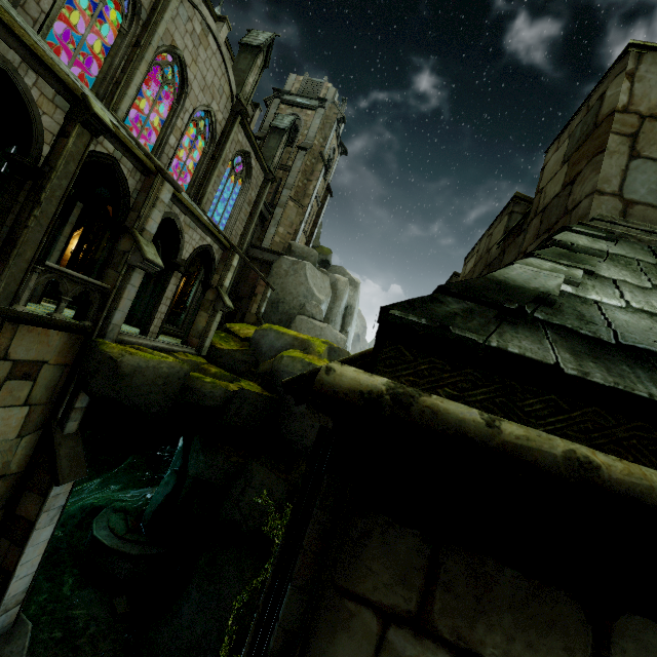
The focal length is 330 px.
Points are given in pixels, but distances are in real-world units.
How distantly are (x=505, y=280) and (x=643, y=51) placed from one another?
10.4 ft

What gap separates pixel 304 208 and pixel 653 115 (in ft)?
87.4

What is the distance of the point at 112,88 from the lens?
38.0 ft

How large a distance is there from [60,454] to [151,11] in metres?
15.5

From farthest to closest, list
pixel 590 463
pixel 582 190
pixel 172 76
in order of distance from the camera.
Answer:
pixel 172 76, pixel 582 190, pixel 590 463

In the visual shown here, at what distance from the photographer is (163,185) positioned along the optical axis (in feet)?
35.3

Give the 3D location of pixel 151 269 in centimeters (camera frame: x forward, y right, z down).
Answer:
(1077, -581, -194)

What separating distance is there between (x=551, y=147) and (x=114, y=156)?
1079cm

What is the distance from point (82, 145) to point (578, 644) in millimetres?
11352

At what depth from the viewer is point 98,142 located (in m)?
8.89

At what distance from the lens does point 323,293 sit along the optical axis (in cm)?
2616

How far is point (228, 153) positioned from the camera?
19.1 meters

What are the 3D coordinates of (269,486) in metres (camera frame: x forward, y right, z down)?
(12.69, -2.28, 6.09)

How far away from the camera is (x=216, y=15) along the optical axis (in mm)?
19047

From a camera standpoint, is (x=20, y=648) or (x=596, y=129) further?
(x=20, y=648)

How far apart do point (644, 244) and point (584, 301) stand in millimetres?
1098

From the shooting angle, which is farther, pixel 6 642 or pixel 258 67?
pixel 258 67

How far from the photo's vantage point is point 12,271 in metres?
7.55

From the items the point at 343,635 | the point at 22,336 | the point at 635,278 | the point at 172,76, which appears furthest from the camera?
the point at 172,76

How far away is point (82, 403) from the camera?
32.9 ft

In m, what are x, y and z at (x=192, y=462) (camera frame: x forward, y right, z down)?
(14.57, -6.03, 5.94)

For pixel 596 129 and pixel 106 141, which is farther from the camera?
pixel 106 141

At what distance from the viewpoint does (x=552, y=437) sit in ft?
3.18
